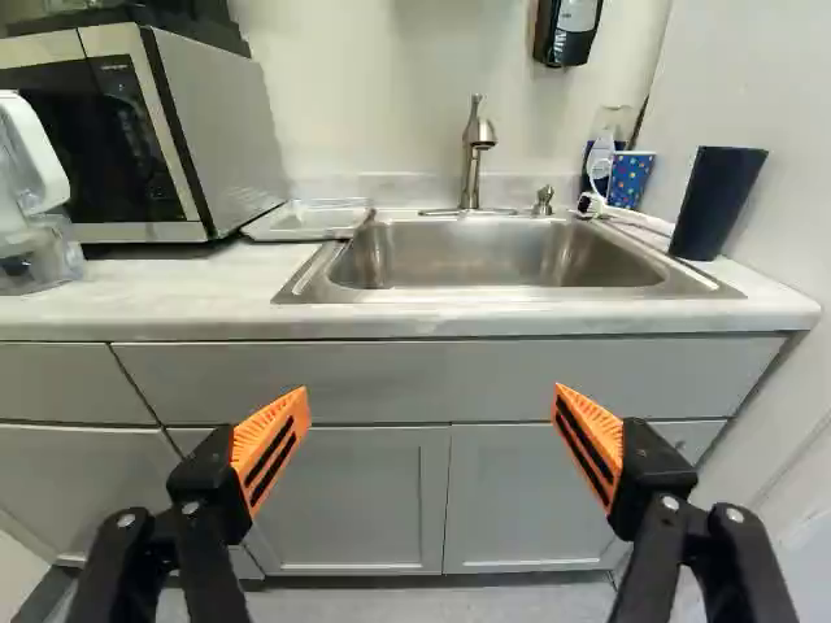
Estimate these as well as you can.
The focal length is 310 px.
Longest visible extent of the dark blue cup? Roughly is fine.
The estimate for the length of the dark blue cup is 166 mm.
Find the depth of the sink. Roughly is fine.
The sink appears at a camera distance of 809 mm.
For the log: distance between the sink and the dark blue cup? Roughly is fine.
Taking depth into account, the sink and the dark blue cup are 435 mm apart.
